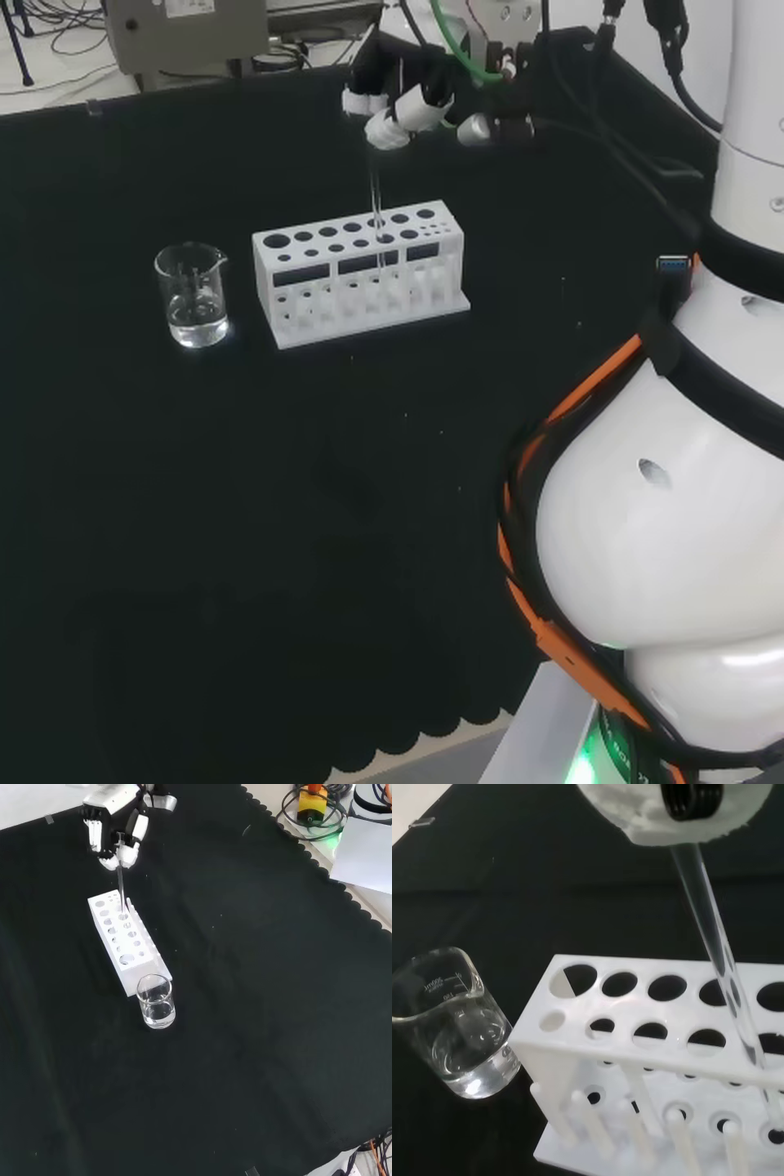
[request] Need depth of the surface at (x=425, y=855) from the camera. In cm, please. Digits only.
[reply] 71
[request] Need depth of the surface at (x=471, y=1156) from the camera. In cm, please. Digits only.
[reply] 34
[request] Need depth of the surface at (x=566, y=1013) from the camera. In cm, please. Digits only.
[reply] 29
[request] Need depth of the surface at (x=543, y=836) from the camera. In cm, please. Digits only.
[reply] 64
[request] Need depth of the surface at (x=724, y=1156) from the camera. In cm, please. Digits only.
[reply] 29
